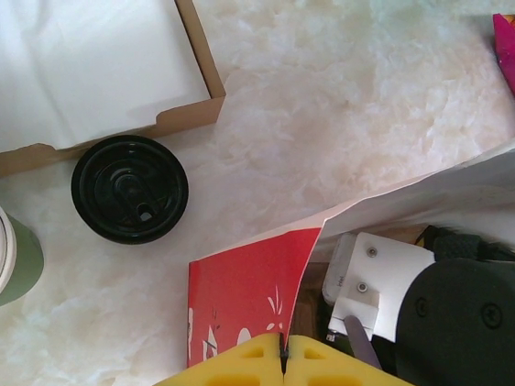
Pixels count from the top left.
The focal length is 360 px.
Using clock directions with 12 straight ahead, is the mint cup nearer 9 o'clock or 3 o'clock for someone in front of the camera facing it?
3 o'clock

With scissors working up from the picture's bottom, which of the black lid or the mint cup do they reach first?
the mint cup

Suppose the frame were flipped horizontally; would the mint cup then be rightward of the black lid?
yes

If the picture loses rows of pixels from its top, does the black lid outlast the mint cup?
no

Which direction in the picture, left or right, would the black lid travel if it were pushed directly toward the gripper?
right

